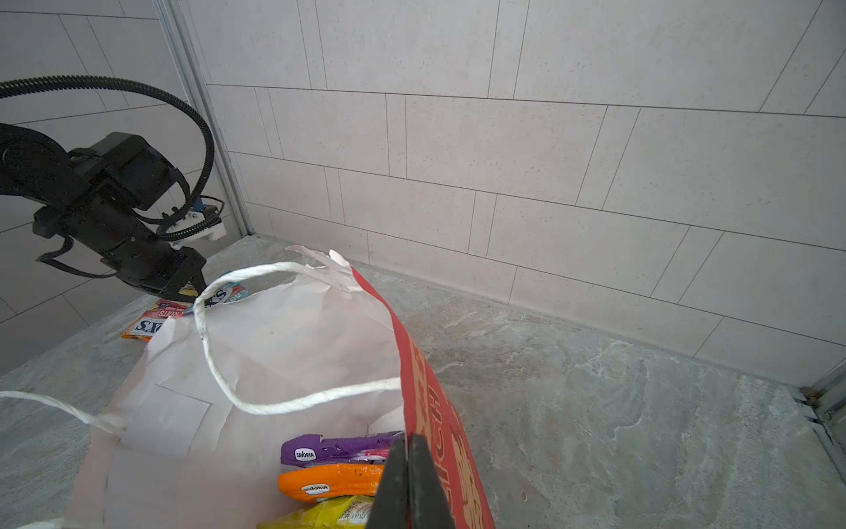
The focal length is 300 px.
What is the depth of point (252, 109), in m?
0.65
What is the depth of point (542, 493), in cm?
34.2
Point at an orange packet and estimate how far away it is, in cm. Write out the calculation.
Location: (318, 482)
Edges: (329, 464), (333, 497)
Size in the image = √((333 - 329)² + (497 - 464)²) = 33 px
Real size ≈ 2.7 cm
Depth = focal length · real size / size in the image = 300 · 2.7 / 33 = 24.5 cm
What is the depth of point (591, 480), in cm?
35.2
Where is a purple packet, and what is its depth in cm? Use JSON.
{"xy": [309, 450], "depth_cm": 25.8}
